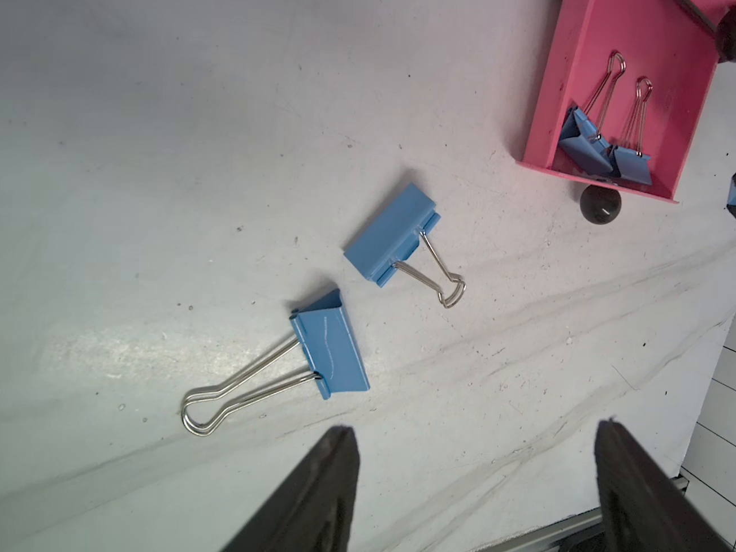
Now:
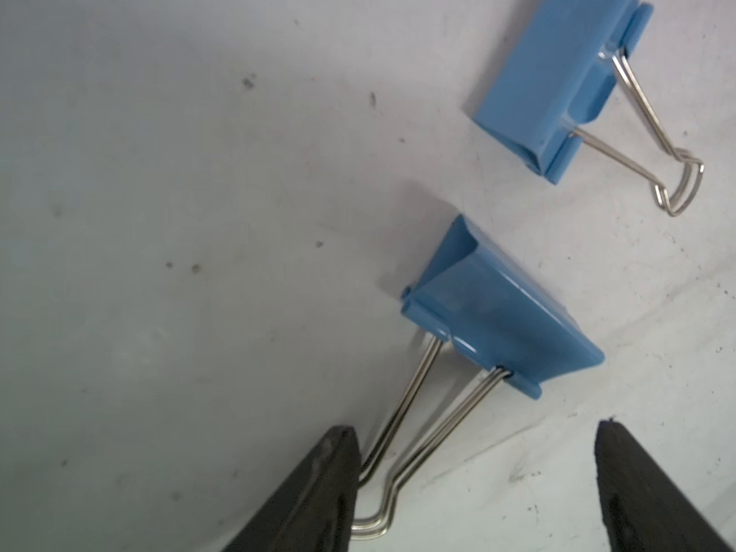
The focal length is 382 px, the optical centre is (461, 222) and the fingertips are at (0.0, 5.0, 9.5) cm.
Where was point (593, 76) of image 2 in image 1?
[408, 241]
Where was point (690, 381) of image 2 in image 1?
[449, 400]
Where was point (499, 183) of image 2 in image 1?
[352, 282]
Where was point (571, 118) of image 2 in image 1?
[394, 258]
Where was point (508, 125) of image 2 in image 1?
[359, 259]
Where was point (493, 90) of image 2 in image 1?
[356, 241]
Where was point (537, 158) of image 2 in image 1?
[371, 276]
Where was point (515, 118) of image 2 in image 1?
[364, 256]
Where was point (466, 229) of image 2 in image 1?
[337, 296]
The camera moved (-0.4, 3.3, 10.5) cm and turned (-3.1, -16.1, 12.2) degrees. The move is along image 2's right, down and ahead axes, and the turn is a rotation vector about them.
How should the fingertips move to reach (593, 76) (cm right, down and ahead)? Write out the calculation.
Match in image 1: (408, 241)
Lens distortion: small
Corrected for the turn = (408, 241) rotated by (3.1, 16.1, -12.2) degrees = (518, 220)
Shift in y = 220 − 76 = 144 px
Pixels from centre = 220 − 222 = -2 px
Depth = (focal length × move down − pixels from centre × move ahead) ÷ shift = (382 × 3.3 − (-2) × 10.5) ÷ 144 = (1260.6 − (-21)) ÷ 144 = 1281.6 ÷ 144 = 8.9 cm
Right of the camera ≈ 3.1 cm
Down from the camera ≈ -3.2 cm
From the fingertips = (right, down, depth) − fingertips = (3.1, -3.2, 8.9) − (0.0, 5.0, 9.5) = (3.1, -8.2, -0.6) cm
Between the fingers? no
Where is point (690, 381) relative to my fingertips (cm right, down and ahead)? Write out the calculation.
Match in image 1: (449, 400)
Lens distortion: small
Corrected for the turn = (449, 400) rotated by (3.1, 16.1, -12.2) degrees = (594, 370)
Shift in x = 594 − 690 = -96 px
Pixels from centre = 594 − 461 = 133 px
Depth = (focal length × move right − pixels from centre × move ahead) ÷ shift = (382 × (-0.4) − 133 × 10.5) ÷ (-96) = (-152.8 − 1396.5) ÷ (-96) = -1549.3 ÷ (-96) = 16.1 cm
Right of the camera ≈ 9.7 cm
Down from the camera ≈ 6.3 cm
From the fingertips = (right, down, depth) − fingertips = (9.7, 6.3, 16.1) − (0.0, 5.0, 9.5) = (9.7, 1.3, 6.6) cm
Between the fingers? no
